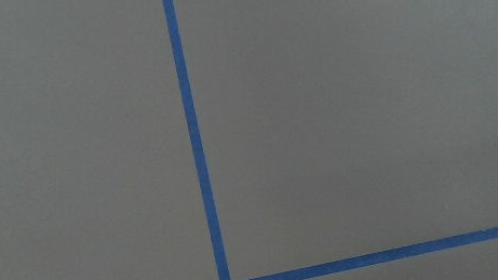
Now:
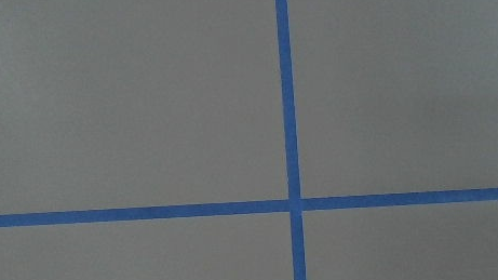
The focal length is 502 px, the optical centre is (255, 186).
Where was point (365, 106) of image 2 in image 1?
[278, 189]
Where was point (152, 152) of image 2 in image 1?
[88, 261]
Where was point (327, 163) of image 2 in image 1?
[251, 246]
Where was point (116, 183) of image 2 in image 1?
out of view
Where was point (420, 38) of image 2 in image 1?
[319, 120]
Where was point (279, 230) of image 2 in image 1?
out of view
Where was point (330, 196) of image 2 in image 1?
[257, 276]
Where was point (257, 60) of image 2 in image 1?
[175, 161]
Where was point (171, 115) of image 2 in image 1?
[101, 223]
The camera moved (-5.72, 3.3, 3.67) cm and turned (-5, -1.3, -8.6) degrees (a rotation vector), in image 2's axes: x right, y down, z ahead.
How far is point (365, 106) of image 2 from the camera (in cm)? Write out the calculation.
Same point in image 1: (278, 189)
Lens distortion: small
With the camera's turn undone = (278, 189) rotated by (5, 1.3, 8.6) degrees = (292, 150)
Shift in x = 292 - 365 = -73 px
Pixels from centre = 292 - 255 = 37 px
Depth = (focal length * move right - pixels from centre * move ahead) / shift = (502 * (-5.72) - 37 * 3.67) / (-73) = (-2871.44 - 135.79) / (-73) = -3007.23 / (-73) = 41.2 cm
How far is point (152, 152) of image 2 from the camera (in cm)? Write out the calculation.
Same point in image 1: (88, 261)
Lens distortion: small
With the camera's turn undone = (88, 261) rotated by (5, 1.3, 8.6) degrees = (96, 192)
Shift in x = 96 - 152 = -56 px
Pixels from centre = 96 - 255 = -159 px
Depth = (focal length * move right - pixels from centre * move ahead) / shift = (502 * (-5.72) - (-159) * 3.67) / (-56) = (-2871.44 - (-583.53)) / (-56) = -2287.91 / (-56) = 40.9 cm
